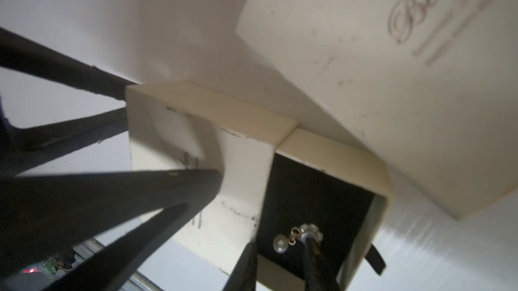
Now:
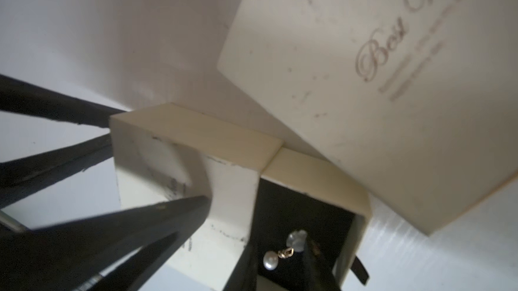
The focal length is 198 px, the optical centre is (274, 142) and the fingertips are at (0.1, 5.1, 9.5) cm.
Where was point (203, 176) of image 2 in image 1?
[216, 150]
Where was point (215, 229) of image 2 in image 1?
[226, 206]
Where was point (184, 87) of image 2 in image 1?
[200, 65]
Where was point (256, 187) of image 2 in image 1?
[270, 162]
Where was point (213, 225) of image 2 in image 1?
[223, 202]
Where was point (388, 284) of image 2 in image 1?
[404, 278]
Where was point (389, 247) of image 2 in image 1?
[407, 240]
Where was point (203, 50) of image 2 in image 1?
[220, 25]
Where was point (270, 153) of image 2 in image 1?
[285, 130]
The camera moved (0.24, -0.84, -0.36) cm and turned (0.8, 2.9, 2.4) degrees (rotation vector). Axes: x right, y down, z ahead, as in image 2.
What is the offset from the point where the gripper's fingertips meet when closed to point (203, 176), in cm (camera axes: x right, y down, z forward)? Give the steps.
Match in image 1: (216, 150)
Lens distortion: small
Without the rotation = (216, 150) rotated by (-0.8, -2.9, -2.4) degrees = (205, 156)
Parallax in y = 156 - 176 = -20 px
Pixels from centre = 156 - 142 = 14 px
Depth = (focal length * move down - pixels from centre * move ahead) / parallax = (198 * (-0.84) - 14 * (-0.36)) / (-20) = (-166.32 - (-5.04)) / (-20) = -161.28 / (-20) = 8.1 cm
Right of the camera = (x - centre x) * depth / focal length = (203 - 274) * 8.1 / 198 = -2.9 cm
Down from the camera = (y - centre y) * depth / focal length = (176 - 142) * 8.1 / 198 = 1.4 cm
Offset = (right, down, depth) - fingertips = (-2.9, 1.4, 8.1) - (0.1, 5.1, 9.5) = (-3.0, -3.7, -1.4) cm
Is that point where the fingertips would close? no
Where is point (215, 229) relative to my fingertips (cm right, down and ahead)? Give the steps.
Match in image 1: (226, 206)
Lens distortion: small, but non-square pixels can throw off triangulation
Depth by eye ≈ 9.4 cm
Right of the camera ≈ -2.8 cm
Down from the camera ≈ 3.9 cm
Offset = (right, down, depth) - fingertips = (-2.8, 3.9, 9.4) - (0.1, 5.1, 9.5) = (-2.9, -1.2, -0.1) cm
Is that point where the fingertips would close? maybe
